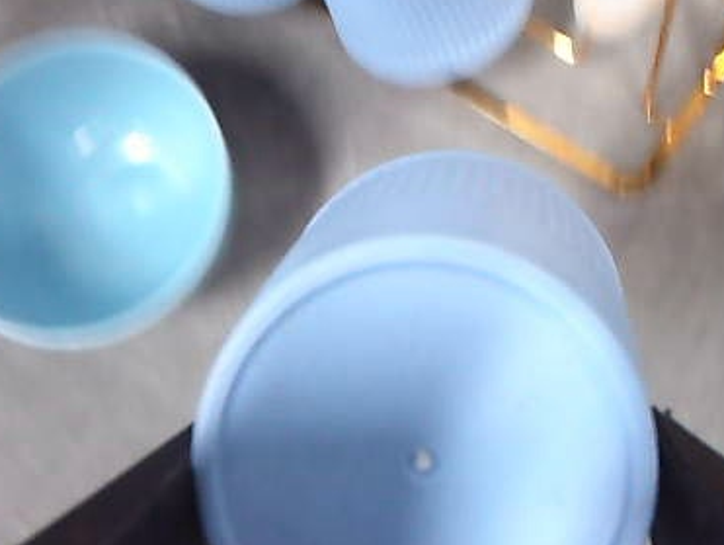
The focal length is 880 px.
Point (623, 419) and the blue ribbed cup at (426, 516) sit about 0.025 meters from each other.
The blue ribbed cup at (426, 516) has a depth from the camera of 0.102 meters.
The distance from the camera to point (461, 270) is 0.096 meters.
Relative to the camera, point (535, 239) sits at a depth of 0.104 meters.
Point (402, 311) and point (535, 239) are 0.019 meters apart.
In this image, the depth of point (623, 419) is roughly 0.096 meters.
Weighing point (57, 104) against point (402, 311) for camera distance, the nearer is point (402, 311).
The camera is separated from point (680, 538) by 0.103 meters.
